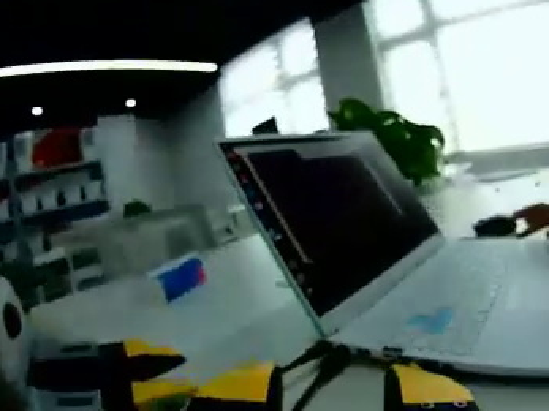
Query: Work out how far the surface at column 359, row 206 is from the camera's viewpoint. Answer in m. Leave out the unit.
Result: 0.45
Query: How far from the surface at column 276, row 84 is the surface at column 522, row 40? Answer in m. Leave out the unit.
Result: 2.70
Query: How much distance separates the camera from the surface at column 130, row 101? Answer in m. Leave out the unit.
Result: 5.05
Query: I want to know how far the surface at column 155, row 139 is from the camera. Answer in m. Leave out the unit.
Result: 5.33
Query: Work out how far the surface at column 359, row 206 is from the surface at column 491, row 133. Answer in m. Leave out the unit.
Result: 2.41
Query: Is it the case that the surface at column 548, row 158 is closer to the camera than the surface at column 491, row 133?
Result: Yes.
